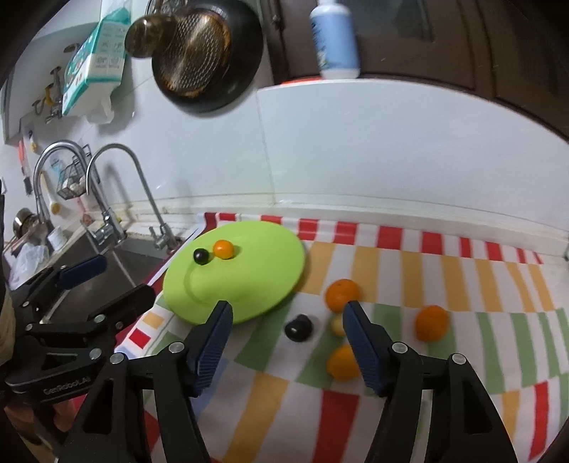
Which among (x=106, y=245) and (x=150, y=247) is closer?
(x=150, y=247)

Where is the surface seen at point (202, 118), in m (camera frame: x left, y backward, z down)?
(0.152, -0.324, -0.227)

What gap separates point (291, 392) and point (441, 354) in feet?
0.538

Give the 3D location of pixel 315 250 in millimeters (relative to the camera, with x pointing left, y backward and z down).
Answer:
(-43, -339, 8)

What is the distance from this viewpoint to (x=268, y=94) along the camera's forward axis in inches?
10.73

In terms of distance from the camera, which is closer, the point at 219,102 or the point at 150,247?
the point at 219,102

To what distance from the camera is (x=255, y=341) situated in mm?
228

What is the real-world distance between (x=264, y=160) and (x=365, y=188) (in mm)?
172

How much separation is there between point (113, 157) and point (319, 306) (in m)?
0.669

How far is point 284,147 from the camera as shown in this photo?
12.72 inches

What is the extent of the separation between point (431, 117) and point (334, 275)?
0.267 meters

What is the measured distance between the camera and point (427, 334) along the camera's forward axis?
177 mm

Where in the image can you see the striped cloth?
(478, 350)

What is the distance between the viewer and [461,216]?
27.7 cm

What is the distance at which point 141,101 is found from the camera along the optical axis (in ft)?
1.055

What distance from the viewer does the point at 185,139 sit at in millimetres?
361

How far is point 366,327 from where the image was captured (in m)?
0.086

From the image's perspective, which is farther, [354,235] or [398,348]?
[354,235]
